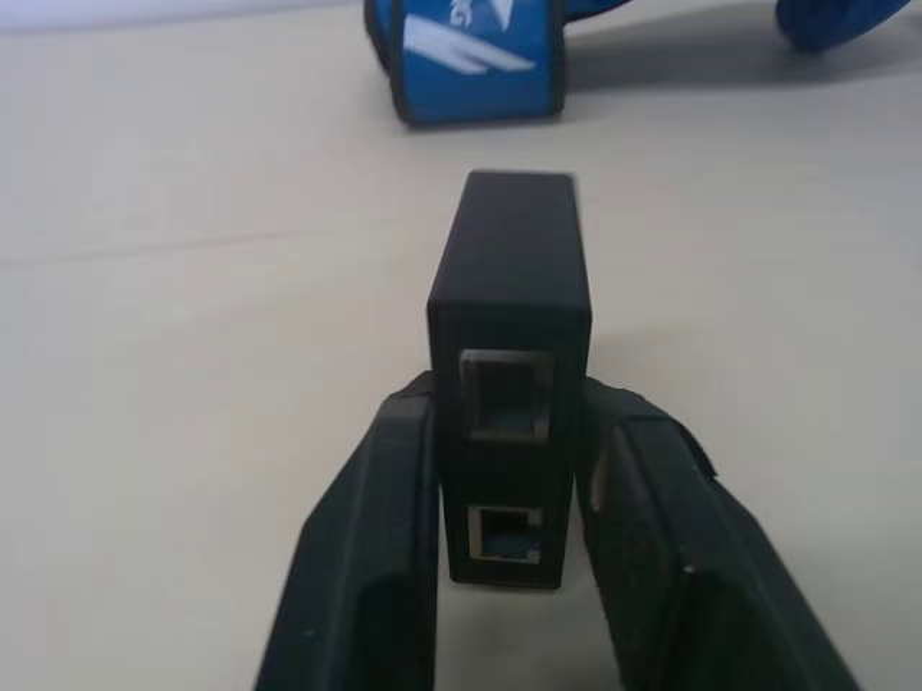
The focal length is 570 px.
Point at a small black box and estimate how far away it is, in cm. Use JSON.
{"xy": [510, 310], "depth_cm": 7.0}
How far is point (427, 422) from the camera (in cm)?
7.6
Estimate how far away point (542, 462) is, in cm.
8.2
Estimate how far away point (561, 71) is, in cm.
21.8
